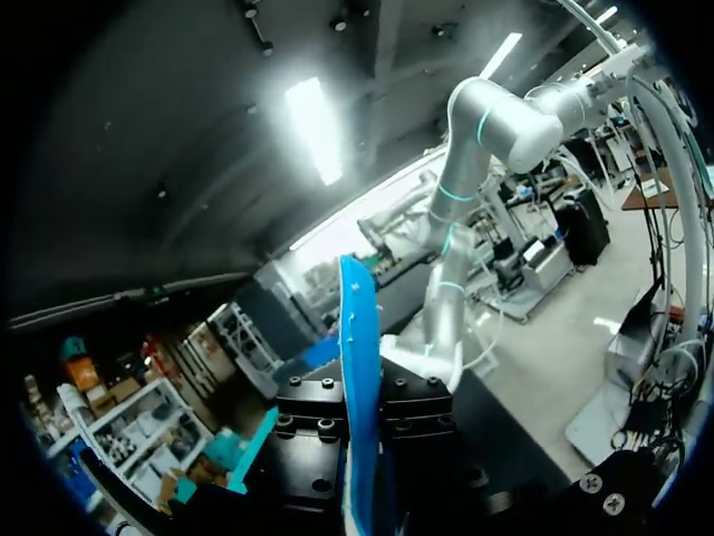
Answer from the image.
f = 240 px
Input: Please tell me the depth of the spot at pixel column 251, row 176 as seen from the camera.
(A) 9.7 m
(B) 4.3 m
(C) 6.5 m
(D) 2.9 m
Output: (D) 2.9 m
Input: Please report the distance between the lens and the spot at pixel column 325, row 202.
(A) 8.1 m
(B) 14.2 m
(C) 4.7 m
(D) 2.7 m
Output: (C) 4.7 m
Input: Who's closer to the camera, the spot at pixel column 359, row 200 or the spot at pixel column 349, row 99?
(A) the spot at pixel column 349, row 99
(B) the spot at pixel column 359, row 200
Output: (A) the spot at pixel column 349, row 99
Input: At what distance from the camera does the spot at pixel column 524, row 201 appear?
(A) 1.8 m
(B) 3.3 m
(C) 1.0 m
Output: (A) 1.8 m
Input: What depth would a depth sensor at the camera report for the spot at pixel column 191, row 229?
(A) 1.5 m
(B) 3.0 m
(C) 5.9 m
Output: (B) 3.0 m
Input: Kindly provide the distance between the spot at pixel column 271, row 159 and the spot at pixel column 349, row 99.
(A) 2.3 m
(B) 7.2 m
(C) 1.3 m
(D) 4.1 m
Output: (C) 1.3 m
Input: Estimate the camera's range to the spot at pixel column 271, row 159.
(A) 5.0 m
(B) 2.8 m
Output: (B) 2.8 m
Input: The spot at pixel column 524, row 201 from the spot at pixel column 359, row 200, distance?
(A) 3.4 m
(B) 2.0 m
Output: (A) 3.4 m
